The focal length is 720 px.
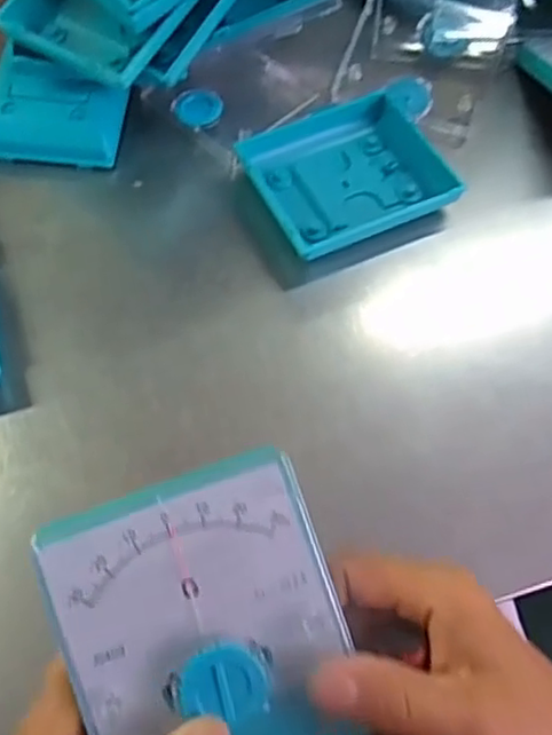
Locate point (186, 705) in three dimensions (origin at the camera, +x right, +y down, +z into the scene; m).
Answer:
(-0.033, 0.116, 0.258)

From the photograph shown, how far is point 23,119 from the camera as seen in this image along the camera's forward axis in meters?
0.445

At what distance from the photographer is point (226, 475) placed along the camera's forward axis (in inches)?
10.68

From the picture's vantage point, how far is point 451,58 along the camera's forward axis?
1.704 ft

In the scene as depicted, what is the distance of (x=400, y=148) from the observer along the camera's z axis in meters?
0.477

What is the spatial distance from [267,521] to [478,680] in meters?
0.089

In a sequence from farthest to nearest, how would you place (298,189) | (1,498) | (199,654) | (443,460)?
1. (298,189)
2. (443,460)
3. (1,498)
4. (199,654)

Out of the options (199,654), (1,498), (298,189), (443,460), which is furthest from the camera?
(298,189)

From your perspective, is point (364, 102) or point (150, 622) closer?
point (150, 622)

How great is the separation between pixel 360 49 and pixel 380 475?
1.049 feet

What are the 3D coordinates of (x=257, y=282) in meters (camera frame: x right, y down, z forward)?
(-0.013, -0.053, 0.438)

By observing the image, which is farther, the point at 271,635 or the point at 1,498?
the point at 1,498

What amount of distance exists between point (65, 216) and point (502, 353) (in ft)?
0.902

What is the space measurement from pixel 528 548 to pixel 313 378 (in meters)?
0.134

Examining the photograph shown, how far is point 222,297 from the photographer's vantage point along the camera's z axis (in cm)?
43.1

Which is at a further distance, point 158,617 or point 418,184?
point 418,184

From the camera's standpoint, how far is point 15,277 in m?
0.420

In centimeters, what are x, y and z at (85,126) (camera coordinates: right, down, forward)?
(-12.3, -15.6, 44.2)

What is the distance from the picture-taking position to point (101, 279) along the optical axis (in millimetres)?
427

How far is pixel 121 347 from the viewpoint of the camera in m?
0.410

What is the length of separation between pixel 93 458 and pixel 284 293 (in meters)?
0.149

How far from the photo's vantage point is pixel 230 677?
26.2 centimetres

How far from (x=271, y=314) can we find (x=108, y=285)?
10.0 cm
